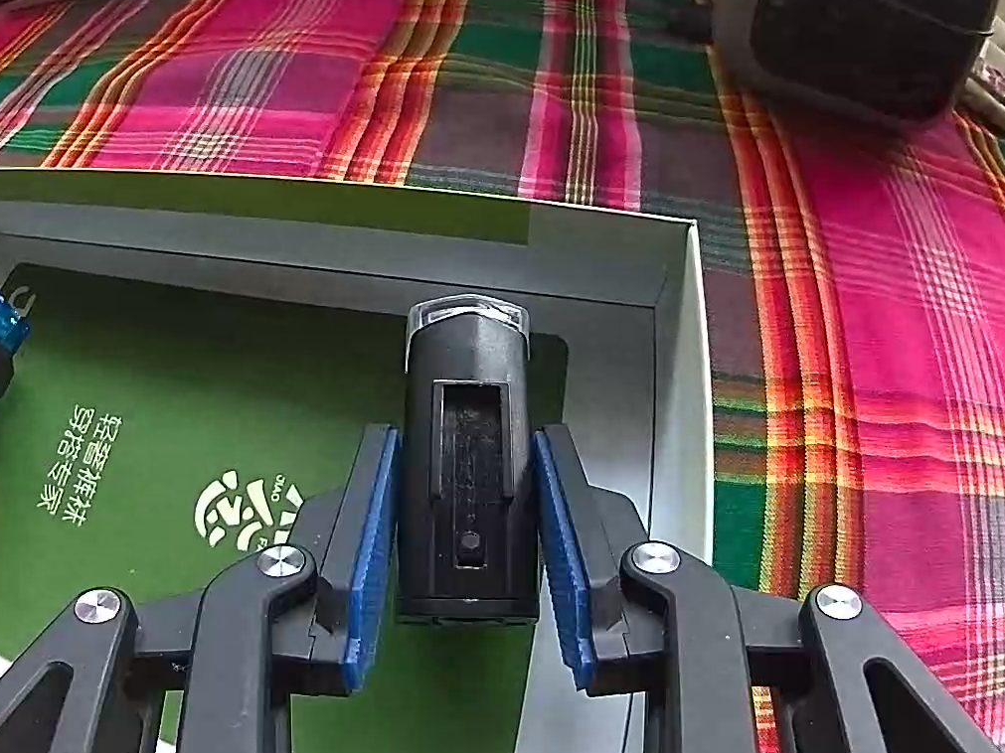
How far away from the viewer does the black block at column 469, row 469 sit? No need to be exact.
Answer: Its depth is about 11 centimeters.
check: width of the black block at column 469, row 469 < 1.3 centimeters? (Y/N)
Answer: N.
